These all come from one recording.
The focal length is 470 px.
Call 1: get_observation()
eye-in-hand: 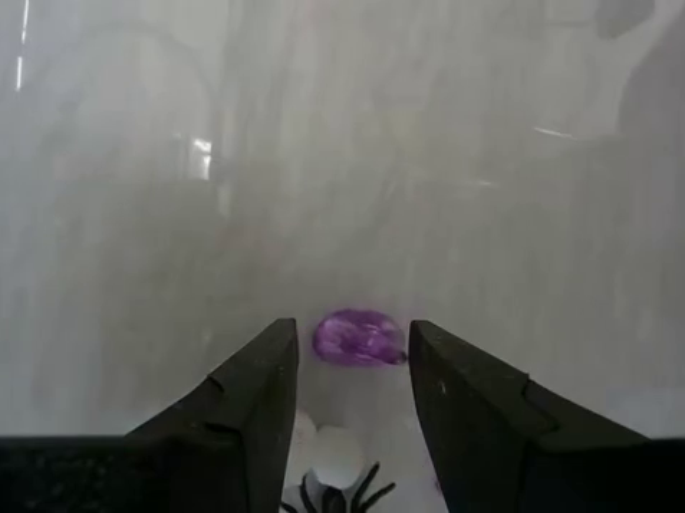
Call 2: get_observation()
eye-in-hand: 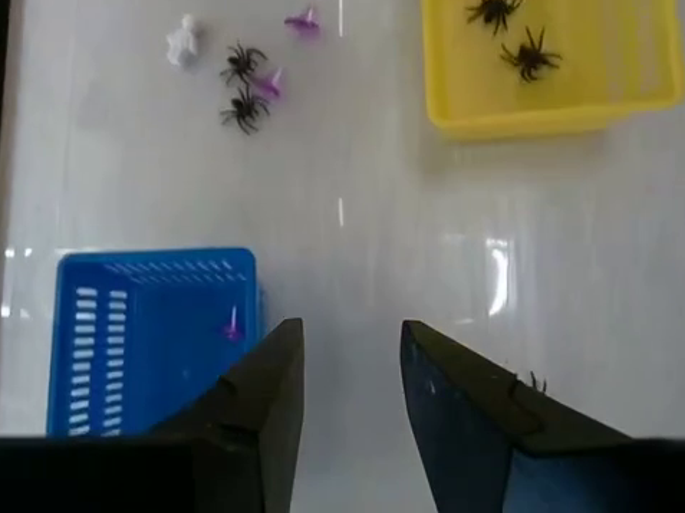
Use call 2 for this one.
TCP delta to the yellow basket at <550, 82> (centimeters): 13 right; 6 up; 19 forward
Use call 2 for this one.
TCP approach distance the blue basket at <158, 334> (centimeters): 17
